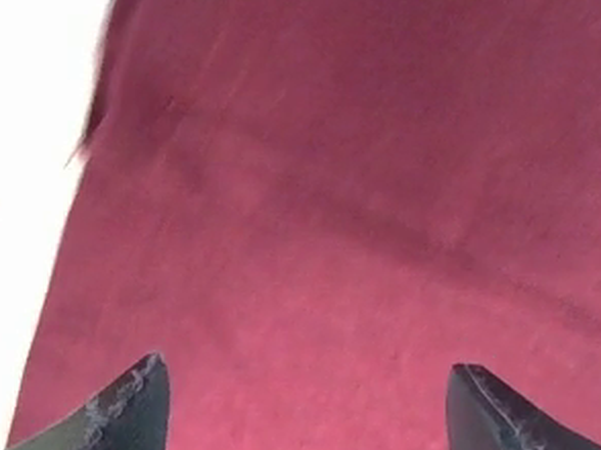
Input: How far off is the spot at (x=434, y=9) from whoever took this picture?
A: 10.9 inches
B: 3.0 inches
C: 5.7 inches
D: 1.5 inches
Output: C: 5.7 inches
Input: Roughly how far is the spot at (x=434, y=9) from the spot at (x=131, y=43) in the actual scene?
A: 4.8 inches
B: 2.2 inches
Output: B: 2.2 inches
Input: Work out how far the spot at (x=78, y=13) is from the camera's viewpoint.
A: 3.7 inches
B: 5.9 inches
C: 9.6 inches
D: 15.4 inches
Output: B: 5.9 inches
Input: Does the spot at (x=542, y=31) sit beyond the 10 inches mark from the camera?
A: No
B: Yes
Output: A: No
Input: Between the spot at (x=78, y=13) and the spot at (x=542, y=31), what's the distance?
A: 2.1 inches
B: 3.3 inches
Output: B: 3.3 inches
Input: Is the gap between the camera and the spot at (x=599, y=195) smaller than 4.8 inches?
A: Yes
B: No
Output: B: No
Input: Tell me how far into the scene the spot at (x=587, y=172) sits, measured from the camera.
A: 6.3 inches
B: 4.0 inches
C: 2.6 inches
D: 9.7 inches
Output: A: 6.3 inches
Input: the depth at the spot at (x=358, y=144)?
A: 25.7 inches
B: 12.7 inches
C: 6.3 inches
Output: C: 6.3 inches
